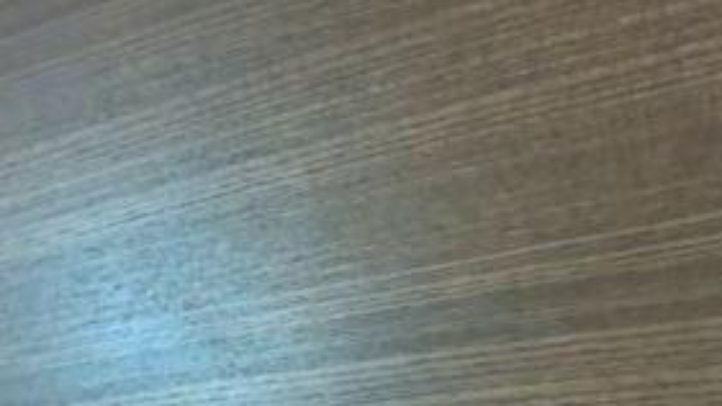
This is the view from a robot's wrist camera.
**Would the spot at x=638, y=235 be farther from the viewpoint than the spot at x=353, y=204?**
no

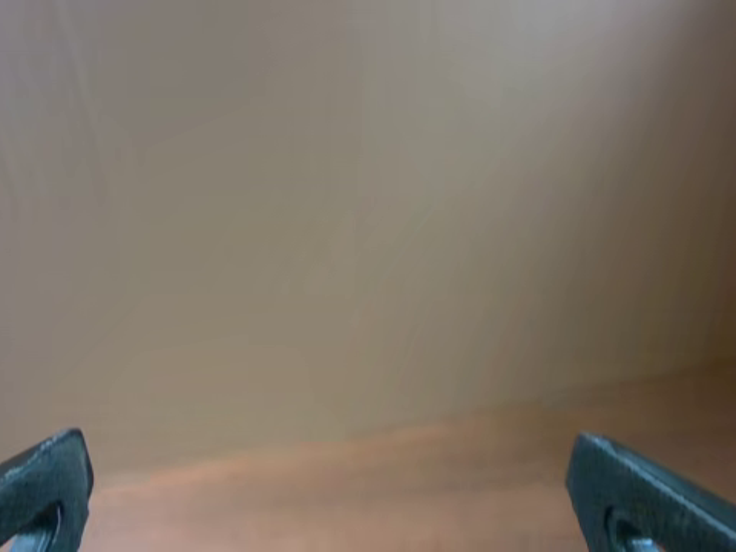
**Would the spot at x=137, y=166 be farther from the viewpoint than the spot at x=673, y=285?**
no

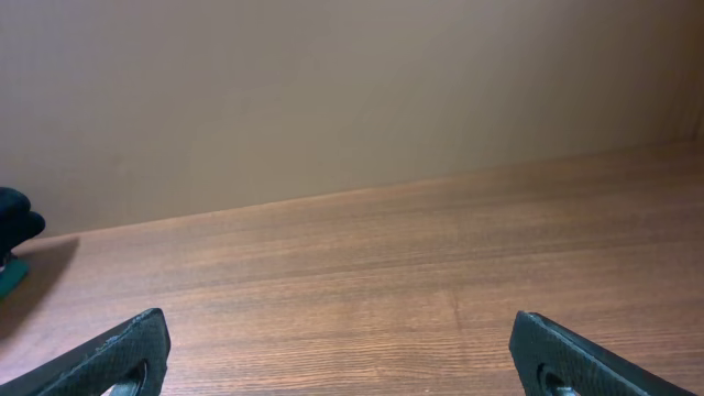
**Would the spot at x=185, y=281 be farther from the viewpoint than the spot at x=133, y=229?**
no

